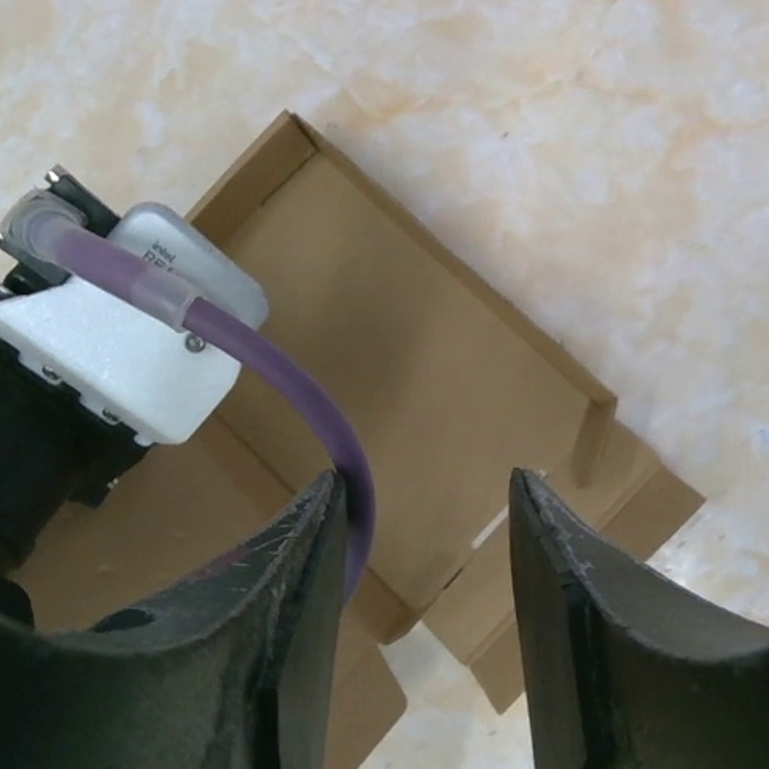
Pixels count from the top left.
What advance is still needed to bring the fingertips level with the box at (x=463, y=393)? Reply in plain English.
Answer: Roughly 13 cm ahead of the tips.
